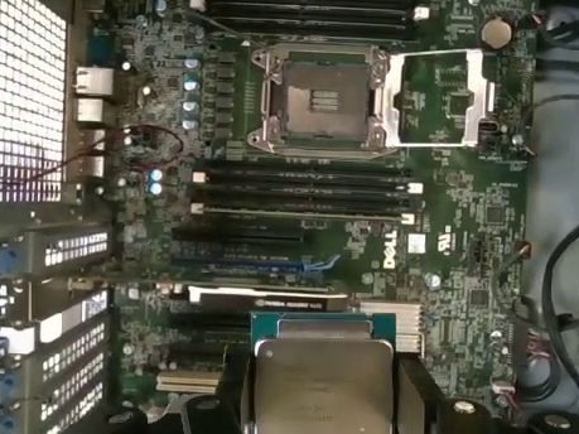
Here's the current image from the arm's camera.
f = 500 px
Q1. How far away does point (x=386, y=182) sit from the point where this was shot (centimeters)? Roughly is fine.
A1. About 34 cm.

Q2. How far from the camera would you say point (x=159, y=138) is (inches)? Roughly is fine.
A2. About 14 in.

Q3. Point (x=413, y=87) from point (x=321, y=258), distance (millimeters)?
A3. About 134 mm.

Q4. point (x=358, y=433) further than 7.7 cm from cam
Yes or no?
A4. Yes.

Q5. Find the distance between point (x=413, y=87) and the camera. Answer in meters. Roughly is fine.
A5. About 0.34 m.

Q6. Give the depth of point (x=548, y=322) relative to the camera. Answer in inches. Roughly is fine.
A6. About 13 in.

